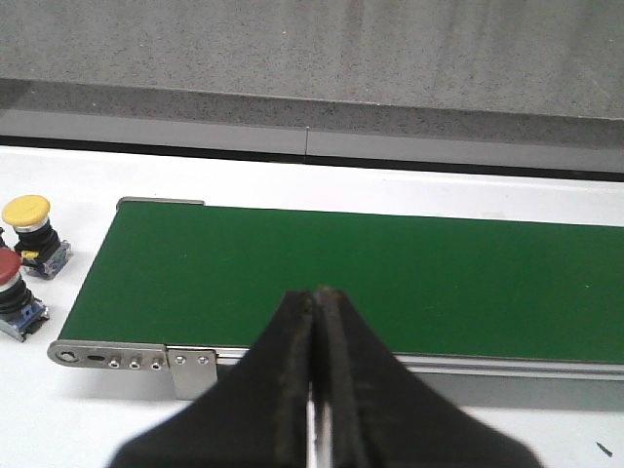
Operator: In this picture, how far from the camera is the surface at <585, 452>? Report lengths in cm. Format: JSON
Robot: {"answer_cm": 36.8}
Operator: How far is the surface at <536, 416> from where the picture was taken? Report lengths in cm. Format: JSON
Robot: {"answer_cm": 38.8}
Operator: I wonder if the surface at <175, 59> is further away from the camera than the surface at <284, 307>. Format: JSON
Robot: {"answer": true}
